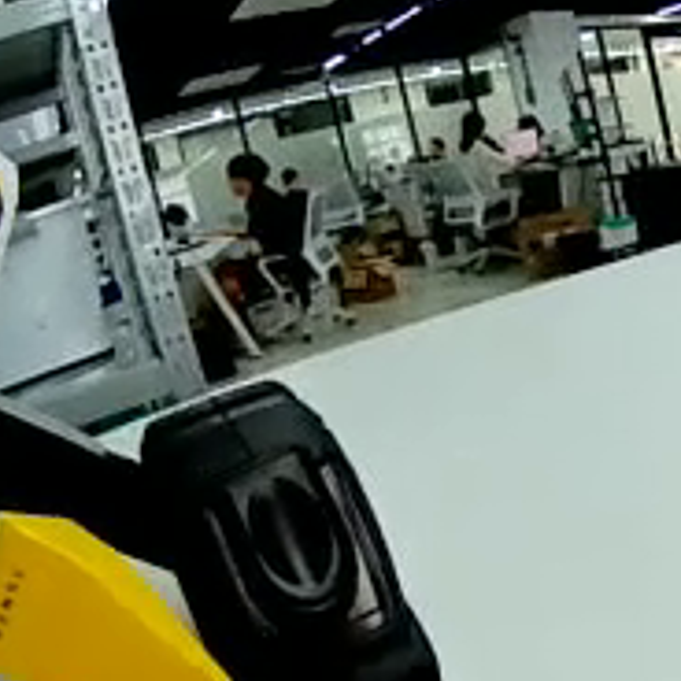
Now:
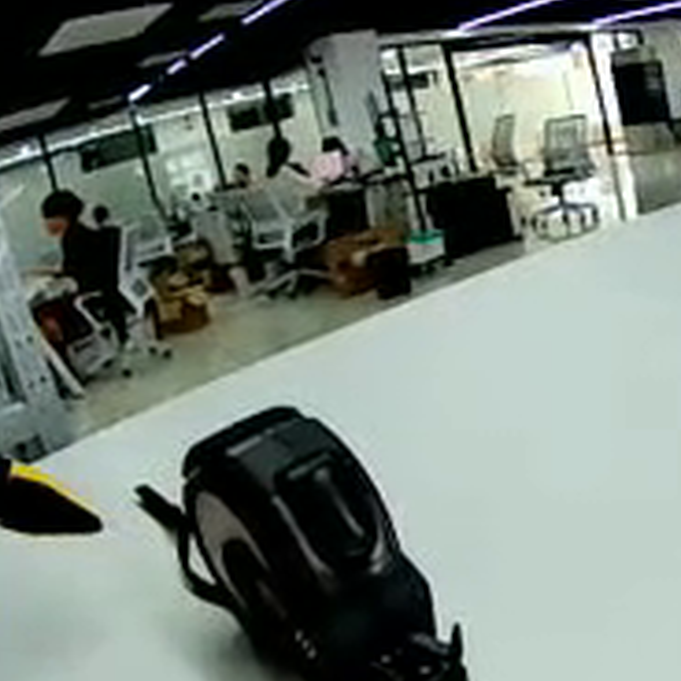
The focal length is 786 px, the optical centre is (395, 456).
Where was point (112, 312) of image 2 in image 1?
[296, 277]
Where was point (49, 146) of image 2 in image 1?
[243, 110]
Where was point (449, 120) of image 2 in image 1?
[648, 106]
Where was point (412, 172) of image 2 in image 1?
[608, 155]
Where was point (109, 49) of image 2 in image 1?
[301, 17]
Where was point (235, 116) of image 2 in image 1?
[432, 90]
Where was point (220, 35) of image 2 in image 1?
[415, 7]
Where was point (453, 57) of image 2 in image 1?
[652, 43]
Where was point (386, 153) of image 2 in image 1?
[582, 135]
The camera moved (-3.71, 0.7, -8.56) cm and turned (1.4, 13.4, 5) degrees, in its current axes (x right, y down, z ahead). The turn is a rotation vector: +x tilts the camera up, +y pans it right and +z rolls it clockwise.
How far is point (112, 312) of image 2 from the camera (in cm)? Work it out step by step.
In image 1: (296, 277)
Lens distortion: too large to triangulate
Depth ~ 412.7 cm
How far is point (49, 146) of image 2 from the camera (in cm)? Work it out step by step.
In image 1: (243, 110)
Lens distortion: too large to triangulate
Depth ~ 492.4 cm
